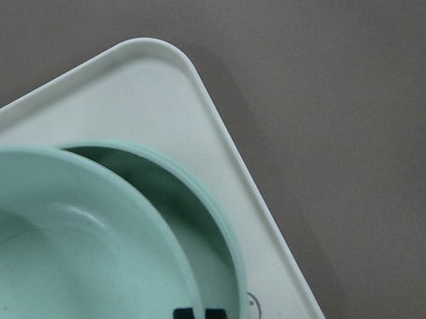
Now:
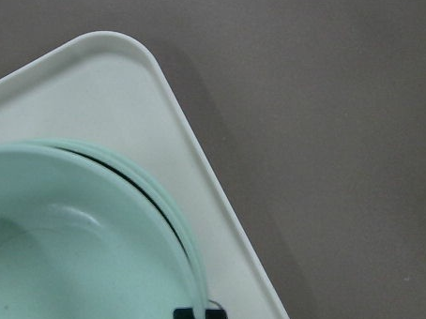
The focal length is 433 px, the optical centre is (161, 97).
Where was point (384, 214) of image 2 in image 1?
[411, 211]
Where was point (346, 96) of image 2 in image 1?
[375, 98]
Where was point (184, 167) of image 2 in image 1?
[219, 165]
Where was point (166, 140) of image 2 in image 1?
[202, 139]
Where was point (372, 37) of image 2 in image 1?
[401, 43]
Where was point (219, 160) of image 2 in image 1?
[252, 159]
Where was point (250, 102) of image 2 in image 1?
[281, 104]
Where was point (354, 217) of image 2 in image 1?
[382, 213]
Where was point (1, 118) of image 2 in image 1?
[48, 119]
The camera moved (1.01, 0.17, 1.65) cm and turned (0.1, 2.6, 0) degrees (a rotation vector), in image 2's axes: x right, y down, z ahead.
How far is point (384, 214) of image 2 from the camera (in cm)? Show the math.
Match in image 1: (411, 211)
Lens distortion: small
Corrected for the turn = (411, 211) rotated by (-0.1, -2.6, 0) degrees = (386, 209)
Disparity in y = 209 - 214 = -5 px, too small to triangulate
Depth: about 22.8 cm
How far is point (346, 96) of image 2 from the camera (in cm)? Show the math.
Match in image 1: (375, 98)
Lens distortion: small
Corrected for the turn = (375, 98) rotated by (-0.1, -2.6, 0) degrees = (351, 99)
Disparity in x = 351 - 346 = 5 px, too small to triangulate
Depth: about 23.4 cm
